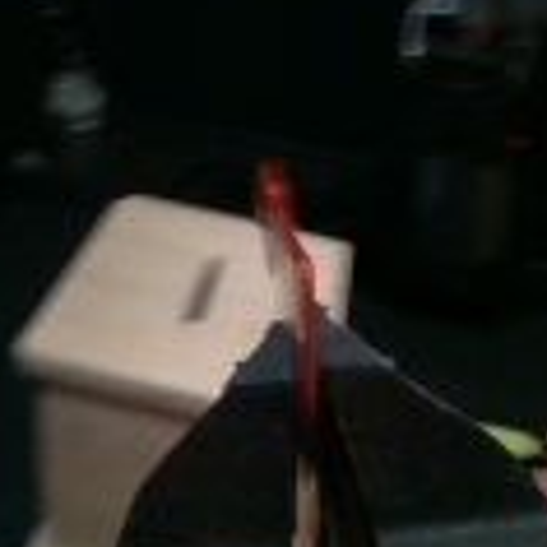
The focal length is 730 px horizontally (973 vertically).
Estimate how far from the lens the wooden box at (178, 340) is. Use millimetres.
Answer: ~363 millimetres
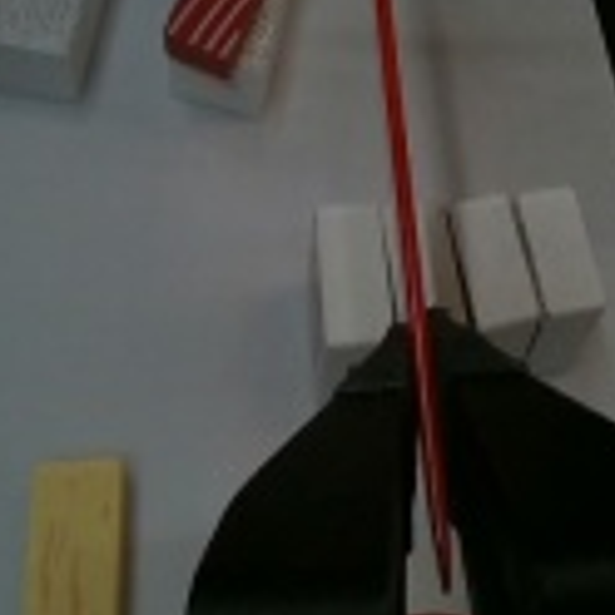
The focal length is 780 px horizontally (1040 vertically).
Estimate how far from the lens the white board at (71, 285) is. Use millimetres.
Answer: ~277 millimetres
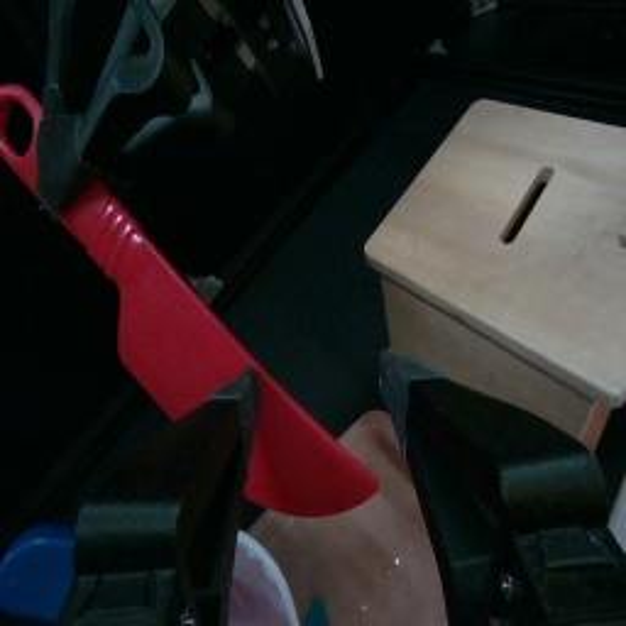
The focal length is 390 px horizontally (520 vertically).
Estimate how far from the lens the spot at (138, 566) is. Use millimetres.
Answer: ~69 millimetres
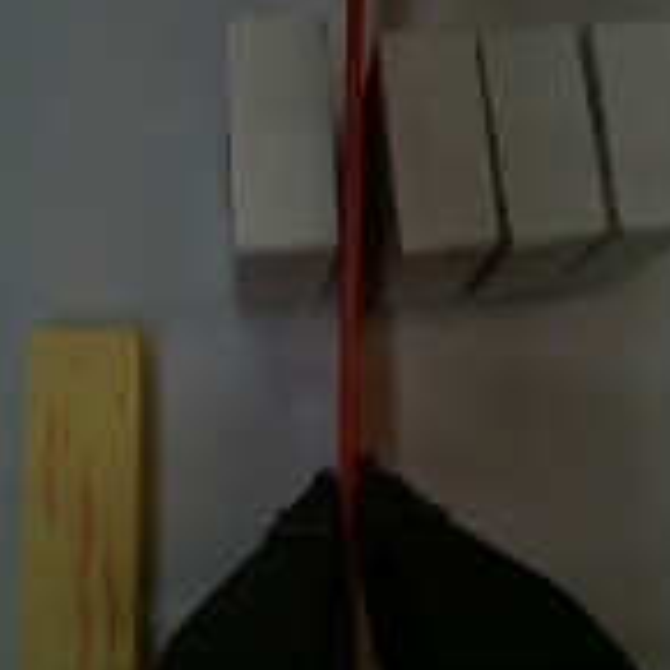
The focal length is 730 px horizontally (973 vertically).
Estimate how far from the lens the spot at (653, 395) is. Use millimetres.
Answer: ~178 millimetres
